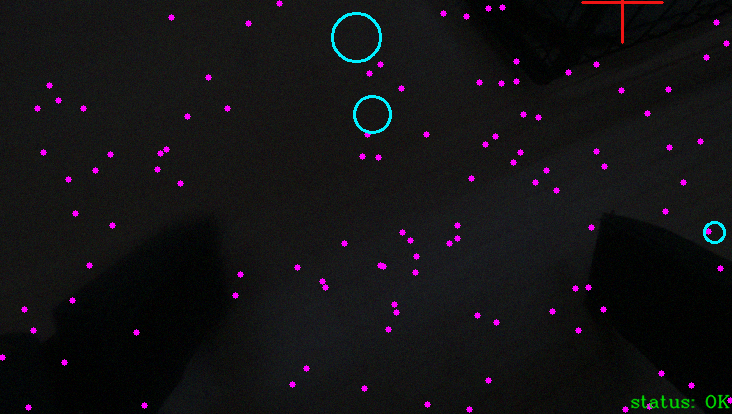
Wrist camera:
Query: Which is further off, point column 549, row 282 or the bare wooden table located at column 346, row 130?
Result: bare wooden table located at column 346, row 130
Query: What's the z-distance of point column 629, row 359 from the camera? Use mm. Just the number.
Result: 91
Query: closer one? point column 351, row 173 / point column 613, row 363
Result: point column 613, row 363
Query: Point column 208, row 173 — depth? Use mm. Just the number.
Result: 116
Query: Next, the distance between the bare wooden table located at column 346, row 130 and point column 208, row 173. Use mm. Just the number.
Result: 46
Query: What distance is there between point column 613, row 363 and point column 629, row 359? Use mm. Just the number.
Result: 4
